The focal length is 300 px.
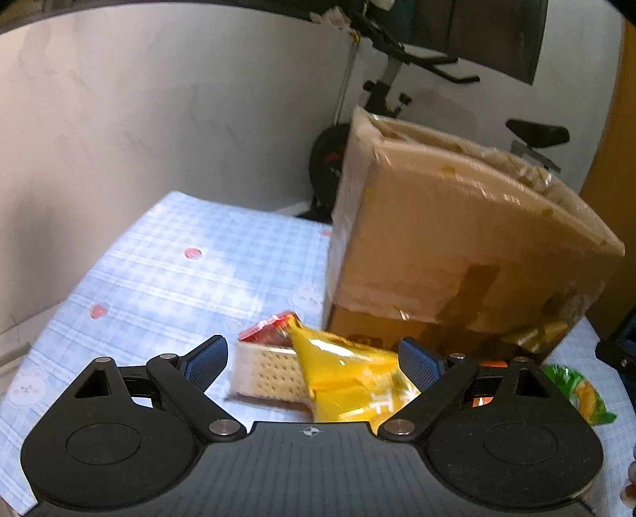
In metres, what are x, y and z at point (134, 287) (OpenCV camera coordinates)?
(-0.233, 0.025, 0.338)

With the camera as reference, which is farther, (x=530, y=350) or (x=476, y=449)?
(x=530, y=350)

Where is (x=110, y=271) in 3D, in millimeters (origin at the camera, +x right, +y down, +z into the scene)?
(-286, 4, 351)

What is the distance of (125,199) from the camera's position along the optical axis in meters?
0.94

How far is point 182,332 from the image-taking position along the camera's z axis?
30.1 cm

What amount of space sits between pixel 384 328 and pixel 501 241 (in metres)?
0.13

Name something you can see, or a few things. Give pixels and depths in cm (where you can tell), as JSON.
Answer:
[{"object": "blue checked tablecloth", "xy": [159, 271], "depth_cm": 37.1}, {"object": "taped cardboard box", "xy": [456, 246], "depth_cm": 20.4}, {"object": "yellow snack bag", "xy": [349, 381]}, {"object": "cracker packet", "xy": [270, 369], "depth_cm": 25.8}, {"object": "white wall", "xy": [138, 119], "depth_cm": 81.2}, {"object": "green packet", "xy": [576, 392]}]

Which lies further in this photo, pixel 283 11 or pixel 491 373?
pixel 283 11

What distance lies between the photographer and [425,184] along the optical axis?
0.587ft

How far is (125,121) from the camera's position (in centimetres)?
77.9

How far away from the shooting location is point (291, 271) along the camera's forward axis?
41.7 cm

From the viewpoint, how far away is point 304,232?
50.6 centimetres

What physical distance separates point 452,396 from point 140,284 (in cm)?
38.1

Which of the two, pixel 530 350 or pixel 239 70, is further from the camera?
pixel 239 70

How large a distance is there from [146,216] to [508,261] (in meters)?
0.54

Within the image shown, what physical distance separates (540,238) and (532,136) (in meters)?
0.90

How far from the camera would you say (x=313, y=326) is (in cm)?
34.2

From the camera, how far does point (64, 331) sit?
25.8 cm
